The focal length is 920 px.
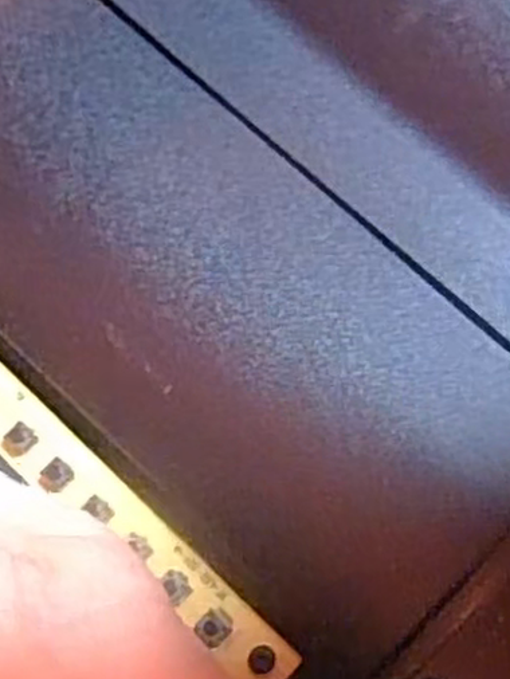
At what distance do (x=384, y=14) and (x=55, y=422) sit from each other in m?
0.12

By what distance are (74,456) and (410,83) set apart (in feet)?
0.39

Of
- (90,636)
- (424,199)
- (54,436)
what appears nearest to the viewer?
(90,636)

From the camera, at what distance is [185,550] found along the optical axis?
8.49 inches

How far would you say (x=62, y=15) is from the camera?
0.23 m

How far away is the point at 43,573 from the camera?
0.574 feet

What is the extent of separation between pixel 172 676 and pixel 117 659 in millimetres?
11

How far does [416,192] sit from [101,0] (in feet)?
0.30

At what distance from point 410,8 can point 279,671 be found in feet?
0.50

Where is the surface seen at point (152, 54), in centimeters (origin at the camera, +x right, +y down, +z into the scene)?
(-2.4, -6.8, 22.8)

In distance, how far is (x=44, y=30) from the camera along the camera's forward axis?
23.2 centimetres

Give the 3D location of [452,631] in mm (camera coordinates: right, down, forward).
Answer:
(40, 59, 179)

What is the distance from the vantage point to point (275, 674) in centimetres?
20.4

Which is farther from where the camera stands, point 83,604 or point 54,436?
point 54,436

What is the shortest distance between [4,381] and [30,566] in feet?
0.22

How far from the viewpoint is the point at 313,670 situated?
209mm

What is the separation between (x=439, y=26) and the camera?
0.681 feet

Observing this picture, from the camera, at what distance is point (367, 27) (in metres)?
0.21

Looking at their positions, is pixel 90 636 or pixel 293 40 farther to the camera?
pixel 293 40

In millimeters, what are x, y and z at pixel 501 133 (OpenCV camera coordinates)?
(56, -46, 204)

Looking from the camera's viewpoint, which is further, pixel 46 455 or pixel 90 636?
pixel 46 455

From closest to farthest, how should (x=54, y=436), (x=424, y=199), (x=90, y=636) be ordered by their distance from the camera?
(x=90, y=636) → (x=424, y=199) → (x=54, y=436)

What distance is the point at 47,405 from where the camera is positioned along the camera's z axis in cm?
23.0
